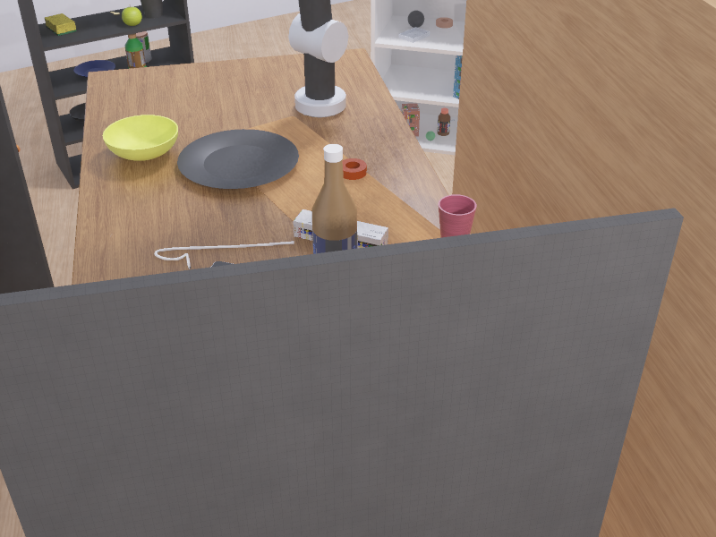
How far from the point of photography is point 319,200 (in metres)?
1.42

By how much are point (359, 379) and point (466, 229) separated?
26.93 inches

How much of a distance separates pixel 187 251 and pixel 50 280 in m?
1.14

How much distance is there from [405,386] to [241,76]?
4.856 feet

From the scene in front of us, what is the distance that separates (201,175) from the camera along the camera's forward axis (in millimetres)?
1870

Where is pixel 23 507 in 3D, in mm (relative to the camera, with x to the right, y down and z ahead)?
(-392, 280, 1015)

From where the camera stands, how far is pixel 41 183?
10.962 ft

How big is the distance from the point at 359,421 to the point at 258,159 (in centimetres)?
101.1

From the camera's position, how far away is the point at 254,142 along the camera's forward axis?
1997 mm

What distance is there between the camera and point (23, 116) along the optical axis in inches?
149.30

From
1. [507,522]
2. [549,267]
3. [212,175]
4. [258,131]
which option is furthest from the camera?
[258,131]

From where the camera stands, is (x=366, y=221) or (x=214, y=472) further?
(x=366, y=221)

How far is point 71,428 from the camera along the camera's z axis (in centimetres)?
95.9

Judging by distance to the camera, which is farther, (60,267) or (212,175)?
(60,267)

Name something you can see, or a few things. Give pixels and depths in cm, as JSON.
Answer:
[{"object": "plate", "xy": [238, 158], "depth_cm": 194.3}, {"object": "cup", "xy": [456, 215], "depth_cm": 160.0}]

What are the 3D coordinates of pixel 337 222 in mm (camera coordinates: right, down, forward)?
(-33, -75, 1410)

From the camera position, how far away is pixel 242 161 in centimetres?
193.3

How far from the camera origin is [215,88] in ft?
7.39
